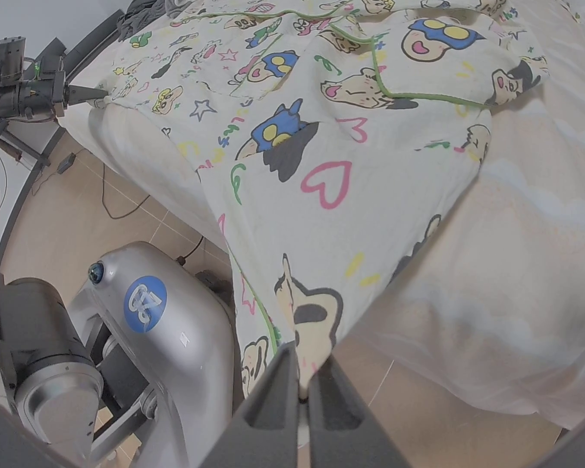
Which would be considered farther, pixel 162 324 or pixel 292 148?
pixel 162 324

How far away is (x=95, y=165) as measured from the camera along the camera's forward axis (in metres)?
1.02

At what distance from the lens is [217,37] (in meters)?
0.20

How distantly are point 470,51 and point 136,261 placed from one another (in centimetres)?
51.4

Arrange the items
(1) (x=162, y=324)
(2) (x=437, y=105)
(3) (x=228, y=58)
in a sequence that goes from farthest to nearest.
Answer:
(1) (x=162, y=324) → (3) (x=228, y=58) → (2) (x=437, y=105)

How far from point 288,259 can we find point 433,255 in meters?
0.07

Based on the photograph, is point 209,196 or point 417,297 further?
point 209,196

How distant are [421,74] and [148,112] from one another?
0.25m

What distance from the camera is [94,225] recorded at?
0.84 metres

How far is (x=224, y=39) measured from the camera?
0.20m

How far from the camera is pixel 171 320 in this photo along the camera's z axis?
0.31 meters

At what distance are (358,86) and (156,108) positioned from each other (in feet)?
0.65

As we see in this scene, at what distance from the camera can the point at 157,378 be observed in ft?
0.92

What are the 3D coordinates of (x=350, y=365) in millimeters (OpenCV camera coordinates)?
(126, 287, 435)

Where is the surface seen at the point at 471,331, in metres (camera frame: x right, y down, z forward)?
(0.089, 0.049, 0.087)

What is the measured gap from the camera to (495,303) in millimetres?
83

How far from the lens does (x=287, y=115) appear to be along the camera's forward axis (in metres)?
0.12

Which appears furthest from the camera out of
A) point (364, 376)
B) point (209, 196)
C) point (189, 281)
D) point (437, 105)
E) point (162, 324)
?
point (364, 376)

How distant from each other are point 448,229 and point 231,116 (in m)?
0.15

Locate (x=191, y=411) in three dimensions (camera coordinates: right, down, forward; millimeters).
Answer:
(-151, 264, 263)

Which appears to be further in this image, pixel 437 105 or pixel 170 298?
pixel 170 298

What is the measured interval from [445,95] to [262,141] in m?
0.10

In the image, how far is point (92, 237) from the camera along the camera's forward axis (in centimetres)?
81.8
